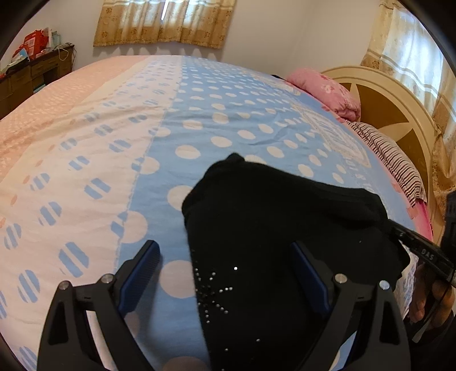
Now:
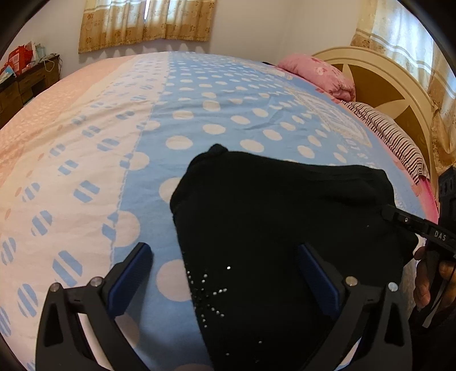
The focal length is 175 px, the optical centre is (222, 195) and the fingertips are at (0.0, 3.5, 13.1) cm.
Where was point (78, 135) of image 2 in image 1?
[90, 132]
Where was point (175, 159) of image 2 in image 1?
[183, 168]
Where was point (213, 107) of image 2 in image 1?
[221, 119]
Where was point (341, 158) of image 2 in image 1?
[338, 179]
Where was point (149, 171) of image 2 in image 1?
[158, 176]
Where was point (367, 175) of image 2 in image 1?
[367, 199]
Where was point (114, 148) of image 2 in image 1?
[125, 150]
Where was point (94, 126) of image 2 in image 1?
[107, 126]
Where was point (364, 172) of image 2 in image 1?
[366, 196]
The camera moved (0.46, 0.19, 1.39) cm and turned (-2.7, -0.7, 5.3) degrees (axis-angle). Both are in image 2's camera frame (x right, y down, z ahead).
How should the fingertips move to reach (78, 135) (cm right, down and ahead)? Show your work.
Match in image 1: (90, 132)
Lens distortion: too large to triangulate
Estimated depth ≈ 16.7 cm
Right of the camera ≈ -19.7 cm
Down from the camera ≈ -8.1 cm
Offset = (right, down, depth) - fingertips = (-19.7, -8.1, 16.7) - (0.0, 3.5, 13.1) = (-19.7, -11.6, 3.6) cm
Between the fingers? no
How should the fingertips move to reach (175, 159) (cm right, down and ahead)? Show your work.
Match in image 1: (183, 168)
Lens distortion: small
With the camera's turn undone = (183, 168) rotated by (2.7, 0.7, -5.3) degrees = (182, 163)
Shift in x = 182 - 175 = 7 px, too small to triangulate
Estimated depth ≈ 16.9 cm
Right of the camera ≈ -4.7 cm
Down from the camera ≈ -3.5 cm
Offset = (right, down, depth) - fingertips = (-4.7, -3.5, 16.9) - (0.0, 3.5, 13.1) = (-4.7, -7.0, 3.8) cm
Between the fingers? no
